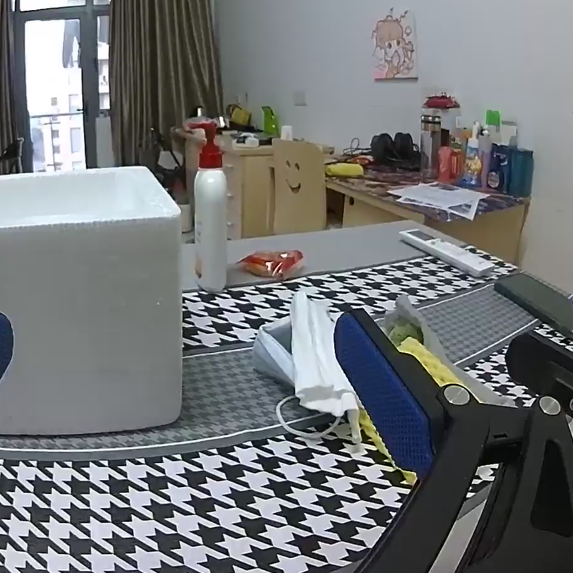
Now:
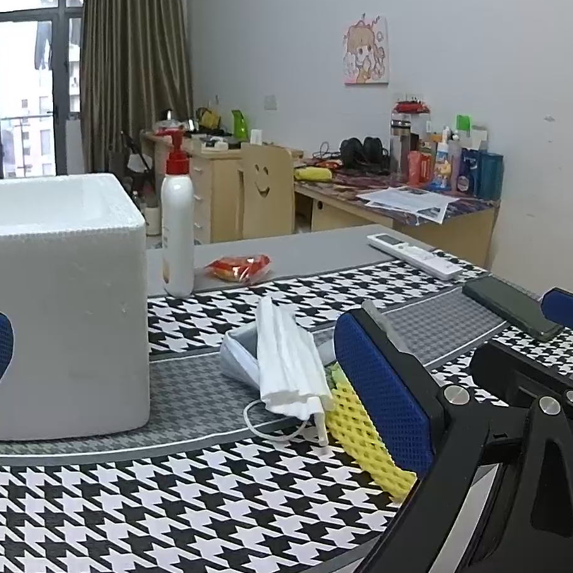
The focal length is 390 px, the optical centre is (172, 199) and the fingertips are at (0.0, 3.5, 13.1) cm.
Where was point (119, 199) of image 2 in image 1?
[152, 190]
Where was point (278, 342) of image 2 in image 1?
[313, 338]
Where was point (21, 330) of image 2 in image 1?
[35, 327]
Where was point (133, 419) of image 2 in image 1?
[164, 414]
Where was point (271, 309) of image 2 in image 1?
[305, 304]
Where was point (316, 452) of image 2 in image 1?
[349, 449]
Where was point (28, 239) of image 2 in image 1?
[61, 229]
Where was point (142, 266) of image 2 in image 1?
[177, 259]
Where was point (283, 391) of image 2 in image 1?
[317, 387]
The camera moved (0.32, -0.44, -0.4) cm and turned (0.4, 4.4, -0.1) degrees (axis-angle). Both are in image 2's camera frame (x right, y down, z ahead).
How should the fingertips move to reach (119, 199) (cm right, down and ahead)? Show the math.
In image 1: (152, 190)
Lens distortion: small
With the camera's turn undone = (152, 190) rotated by (-0.4, -4.4, 0.1) degrees = (122, 193)
Parallax in y = 193 - 199 = -6 px, too small to triangulate
Estimated depth ≈ 28.0 cm
Right of the camera = (x - centre x) × depth / focal length = (119 - 172) × 28.0 / 390 = -3.8 cm
Down from the camera = (y - centre y) × depth / focal length = (199 - 199) × 28.0 / 390 = 0.0 cm
From the fingertips = (right, down, depth) - fingertips = (-3.8, 0.0, 28.0) - (0.0, 3.5, 13.1) = (-3.8, -3.5, 14.9) cm
Between the fingers? no
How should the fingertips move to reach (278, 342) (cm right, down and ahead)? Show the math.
In image 1: (313, 338)
Lens distortion: too large to triangulate
Estimated depth ≈ 28.3 cm
Right of the camera ≈ 8.4 cm
Down from the camera ≈ 11.2 cm
From the fingertips = (right, down, depth) - fingertips = (8.4, 11.2, 28.3) - (0.0, 3.5, 13.1) = (8.4, 7.7, 15.2) cm
Between the fingers? no
